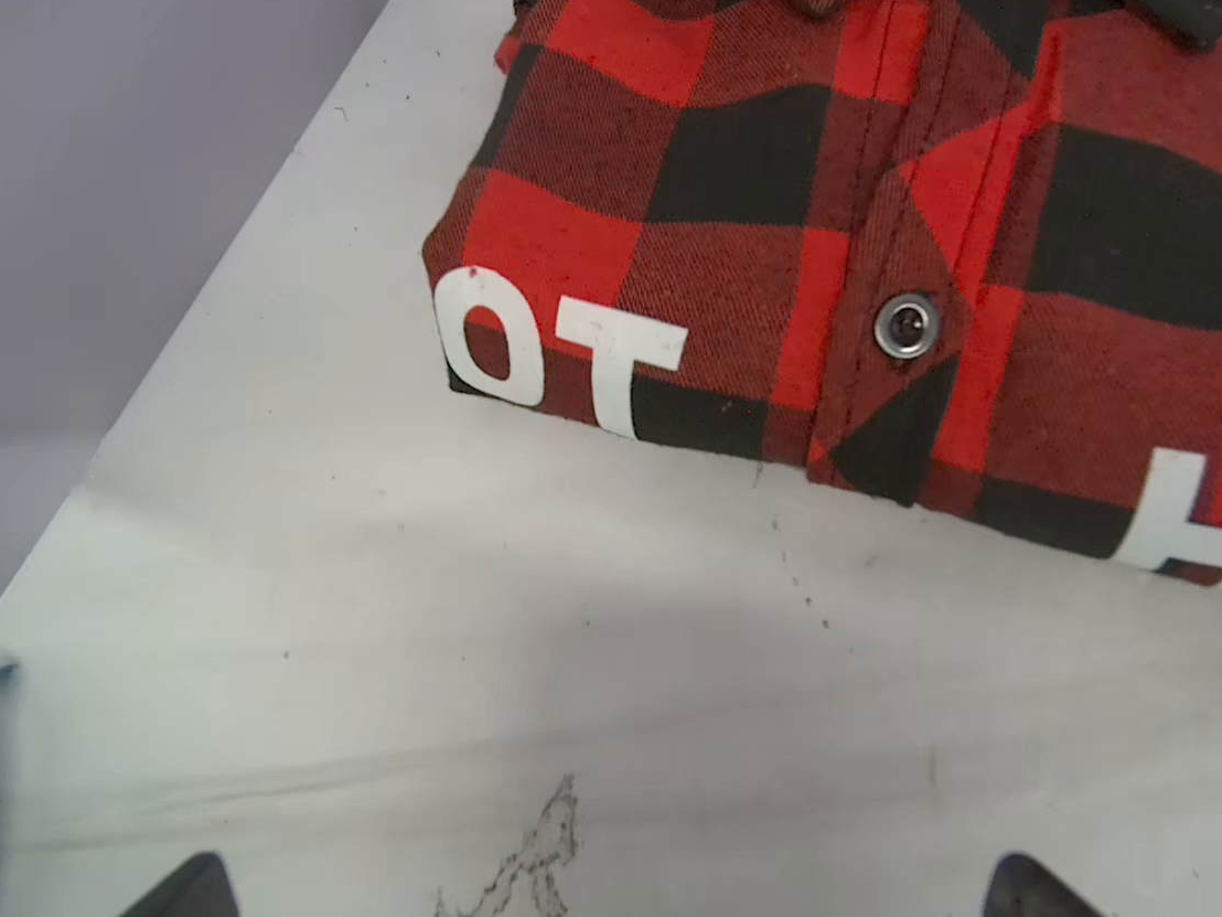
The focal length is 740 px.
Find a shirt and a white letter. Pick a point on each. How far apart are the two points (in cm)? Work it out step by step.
Shirt: pixel (946, 168), depth ≈ 15.2 cm
White letter: pixel (623, 338), depth ≈ 16.4 cm
Gap in the image plane ≈ 7.3 cm
Depth gap = 16.4 − 15.2 = 1.2 cm
Total distance = √(gap in the image plane² + depth gap²) = √(7.3² + 1.2²) = 7.4 cm
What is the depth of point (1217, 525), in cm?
13.3
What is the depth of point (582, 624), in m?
0.18
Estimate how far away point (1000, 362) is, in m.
0.14
